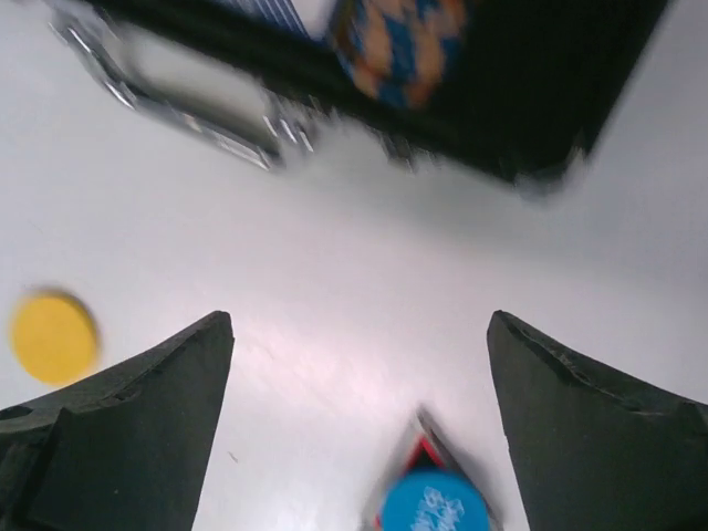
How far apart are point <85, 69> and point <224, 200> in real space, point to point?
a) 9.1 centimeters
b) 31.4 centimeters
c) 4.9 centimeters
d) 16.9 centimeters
a
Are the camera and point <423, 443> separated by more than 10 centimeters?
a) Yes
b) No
a
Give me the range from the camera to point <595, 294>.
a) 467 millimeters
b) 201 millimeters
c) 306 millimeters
b
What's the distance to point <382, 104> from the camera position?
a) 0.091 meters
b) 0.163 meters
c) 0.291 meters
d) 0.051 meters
b
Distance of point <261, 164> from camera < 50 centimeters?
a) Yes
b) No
a
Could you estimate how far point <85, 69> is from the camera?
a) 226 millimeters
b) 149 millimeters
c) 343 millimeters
a
